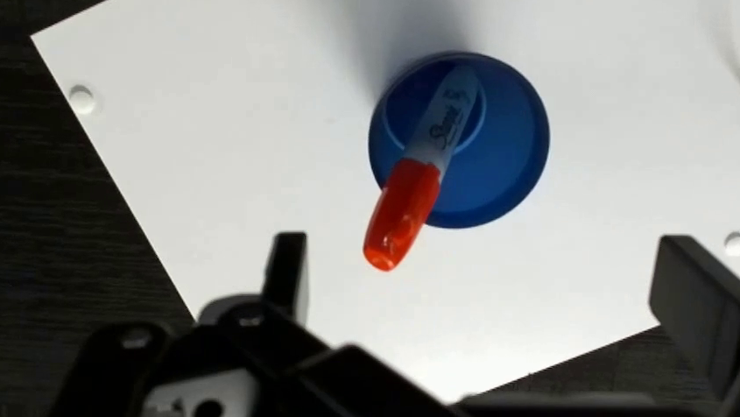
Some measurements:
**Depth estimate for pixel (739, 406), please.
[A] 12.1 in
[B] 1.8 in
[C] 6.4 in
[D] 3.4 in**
[D] 3.4 in

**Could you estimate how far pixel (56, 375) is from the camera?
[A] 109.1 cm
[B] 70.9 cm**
[A] 109.1 cm

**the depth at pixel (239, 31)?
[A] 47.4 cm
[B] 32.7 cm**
[B] 32.7 cm

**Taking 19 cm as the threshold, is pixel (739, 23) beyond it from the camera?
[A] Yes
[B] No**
[A] Yes

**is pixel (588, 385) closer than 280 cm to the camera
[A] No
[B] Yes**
[B] Yes

